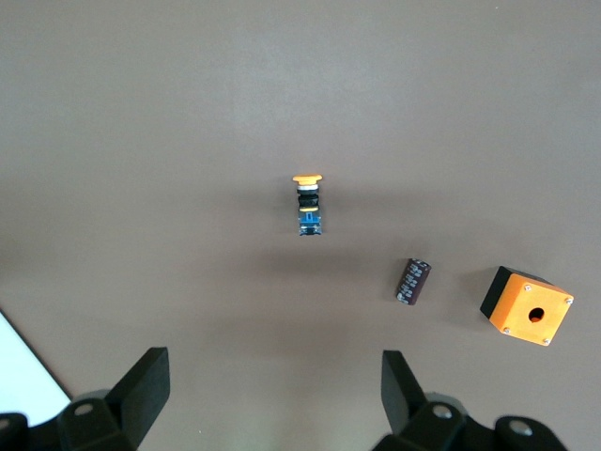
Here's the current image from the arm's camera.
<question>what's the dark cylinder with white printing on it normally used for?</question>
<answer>Probably storing electrical charge, looks like a capacitor</answer>
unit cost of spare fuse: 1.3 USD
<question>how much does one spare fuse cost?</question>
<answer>1.3 USD</answer>
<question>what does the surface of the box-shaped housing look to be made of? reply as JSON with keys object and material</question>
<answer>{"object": "box-shaped housing", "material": "plastic"}</answer>
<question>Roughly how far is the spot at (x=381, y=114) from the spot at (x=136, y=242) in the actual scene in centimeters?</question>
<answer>39.3</answer>
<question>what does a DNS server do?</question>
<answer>It translates domain names into IP addresses.</answer>
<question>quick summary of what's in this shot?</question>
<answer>A few small electrical-looking parts lie spread out on a plain grey surface, with two black gripper fingers at the bottom edge.</answer>
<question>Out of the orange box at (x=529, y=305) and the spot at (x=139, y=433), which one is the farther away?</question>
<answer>orange box at (x=529, y=305)</answer>
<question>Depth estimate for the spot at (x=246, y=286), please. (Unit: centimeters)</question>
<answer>54.7</answer>
